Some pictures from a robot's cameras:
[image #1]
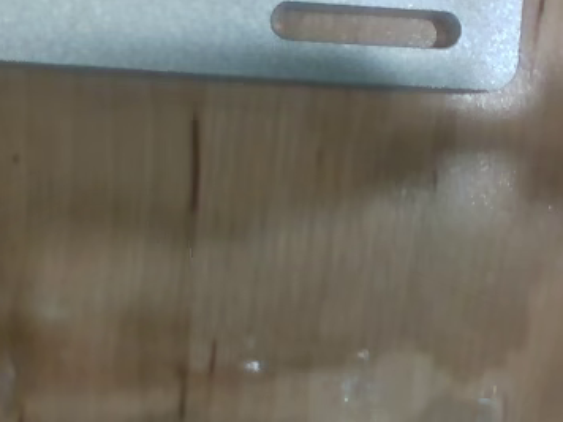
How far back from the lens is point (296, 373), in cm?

Roughly 17.0 centimeters

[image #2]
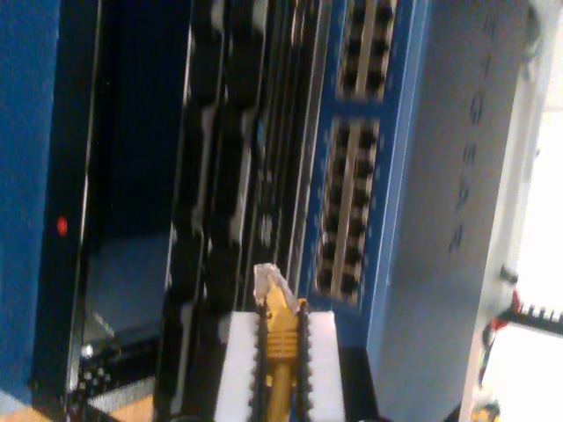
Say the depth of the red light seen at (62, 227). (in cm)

Roughly 39.0 centimeters

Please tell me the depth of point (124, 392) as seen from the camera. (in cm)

Roughly 45.2 centimeters

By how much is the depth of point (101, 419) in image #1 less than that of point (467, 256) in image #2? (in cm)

22.6 centimeters

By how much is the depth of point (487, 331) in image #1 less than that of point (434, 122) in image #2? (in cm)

12.0 centimeters

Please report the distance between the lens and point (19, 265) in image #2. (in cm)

Roughly 38.8 centimeters

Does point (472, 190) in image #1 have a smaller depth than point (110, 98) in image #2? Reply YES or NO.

YES

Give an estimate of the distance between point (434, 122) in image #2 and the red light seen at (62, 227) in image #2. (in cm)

Roughly 26.9 centimeters

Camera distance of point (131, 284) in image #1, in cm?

Roughly 16.6 centimeters

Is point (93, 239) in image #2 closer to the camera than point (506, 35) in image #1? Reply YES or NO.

NO

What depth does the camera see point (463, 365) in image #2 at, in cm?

Roughly 44.6 centimeters

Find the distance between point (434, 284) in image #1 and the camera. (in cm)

Roughly 17.0 centimeters

